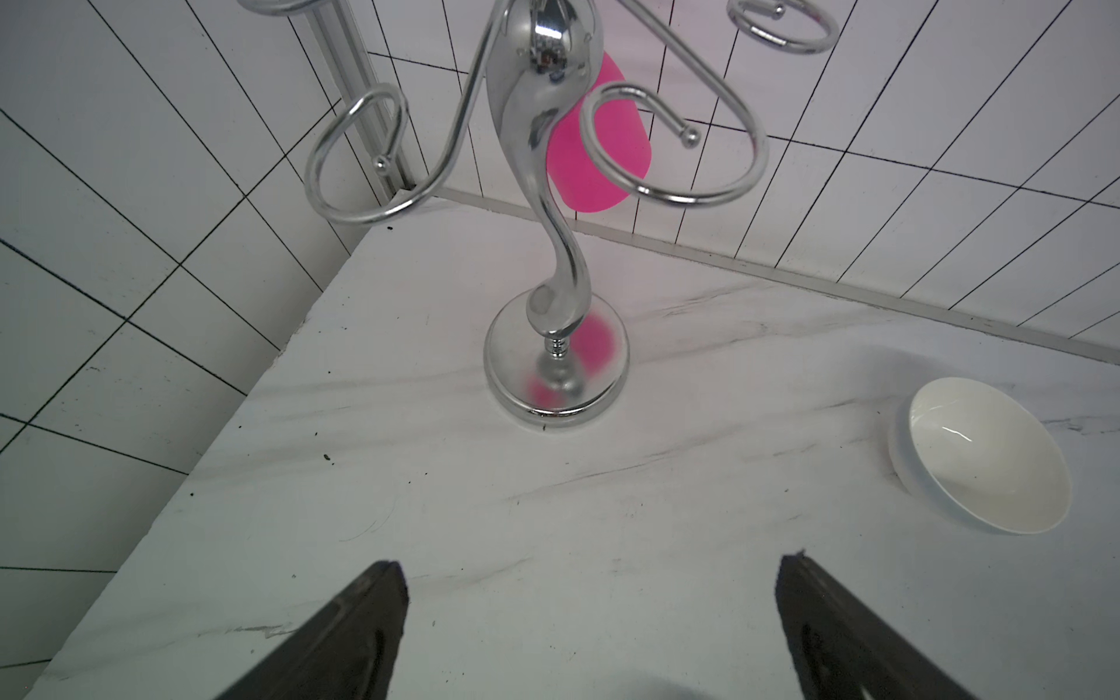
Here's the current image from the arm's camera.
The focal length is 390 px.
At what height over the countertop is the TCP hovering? roughly 24.5 cm
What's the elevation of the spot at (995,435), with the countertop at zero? roughly 3.8 cm
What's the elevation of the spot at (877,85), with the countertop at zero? roughly 18.4 cm
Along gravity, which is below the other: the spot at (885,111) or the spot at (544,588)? the spot at (544,588)
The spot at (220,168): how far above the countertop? roughly 12.4 cm
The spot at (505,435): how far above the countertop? roughly 0.0 cm
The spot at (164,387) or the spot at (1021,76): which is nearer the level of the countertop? the spot at (164,387)
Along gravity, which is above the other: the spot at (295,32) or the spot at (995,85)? the spot at (995,85)
